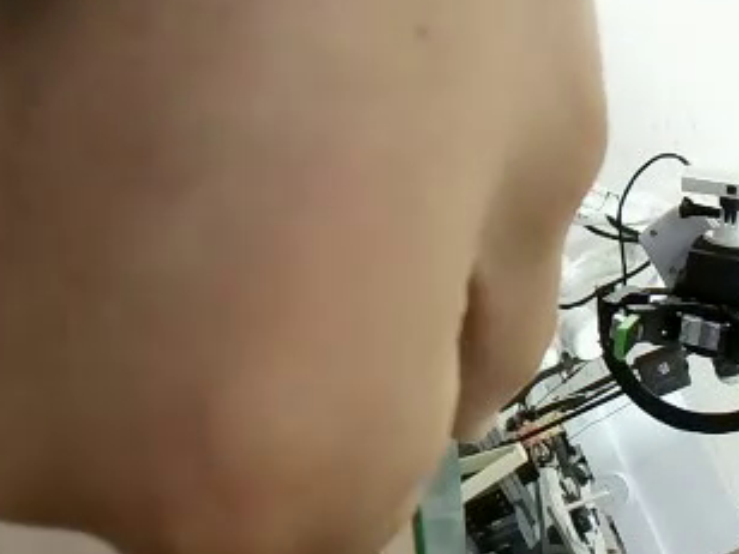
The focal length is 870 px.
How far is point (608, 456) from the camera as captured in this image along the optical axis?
8.245 ft

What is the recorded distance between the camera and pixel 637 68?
3906mm

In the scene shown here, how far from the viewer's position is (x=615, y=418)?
8.219 ft

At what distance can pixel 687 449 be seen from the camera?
242.5 cm

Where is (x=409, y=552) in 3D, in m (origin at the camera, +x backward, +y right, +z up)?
(-0.717, 0.033, -0.235)

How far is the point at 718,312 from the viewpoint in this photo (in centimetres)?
64.7

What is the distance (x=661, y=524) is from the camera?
2430 mm

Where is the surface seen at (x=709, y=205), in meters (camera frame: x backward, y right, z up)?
(-0.677, 0.276, 0.064)

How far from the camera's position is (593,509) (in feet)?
8.29

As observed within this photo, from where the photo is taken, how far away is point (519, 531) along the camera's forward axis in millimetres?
2655

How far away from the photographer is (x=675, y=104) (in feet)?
12.91
